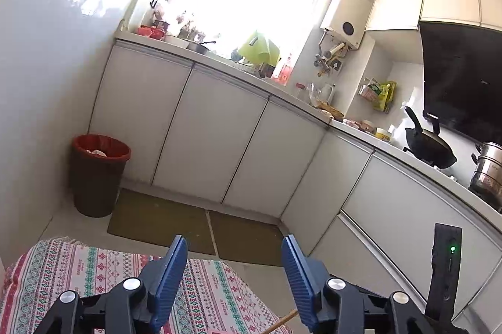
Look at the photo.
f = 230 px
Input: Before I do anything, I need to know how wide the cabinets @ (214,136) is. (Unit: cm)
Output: 39.4 centimetres
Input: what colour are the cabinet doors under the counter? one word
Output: white
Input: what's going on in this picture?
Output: a robot gripper is down low in a kitchen with pale cabinets, a cluttered counter, a bin in the corner and a patterned cloth on the floor.
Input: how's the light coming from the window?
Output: very bright, blown out
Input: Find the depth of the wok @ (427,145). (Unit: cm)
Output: 76.4 centimetres
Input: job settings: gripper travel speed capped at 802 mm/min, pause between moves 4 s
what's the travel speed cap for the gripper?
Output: 802 mm/min
